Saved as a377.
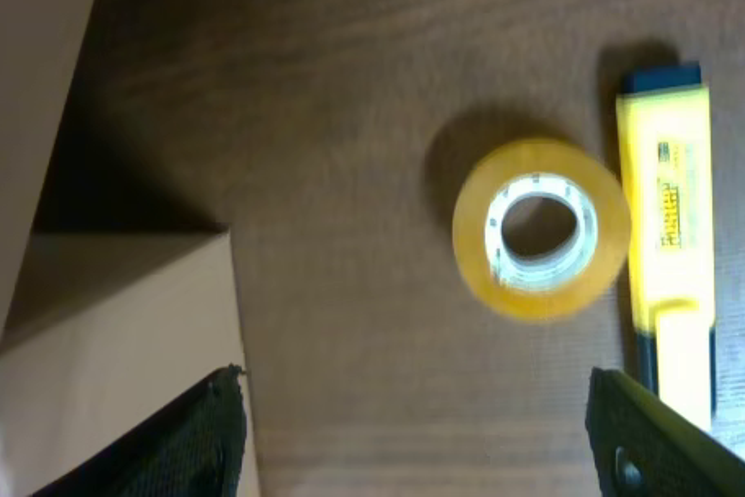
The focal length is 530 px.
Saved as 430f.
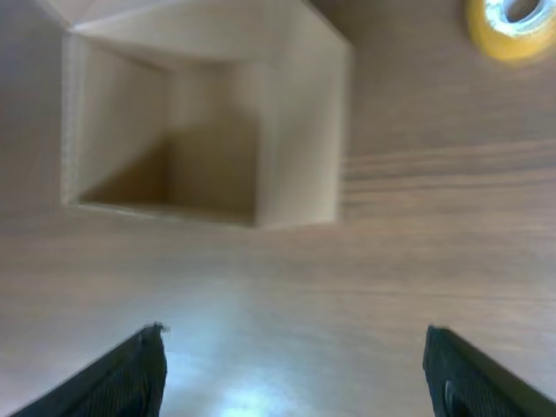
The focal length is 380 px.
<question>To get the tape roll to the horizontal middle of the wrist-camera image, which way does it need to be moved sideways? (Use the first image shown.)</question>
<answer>Left</answer>
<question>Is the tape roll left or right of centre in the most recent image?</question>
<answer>Right</answer>
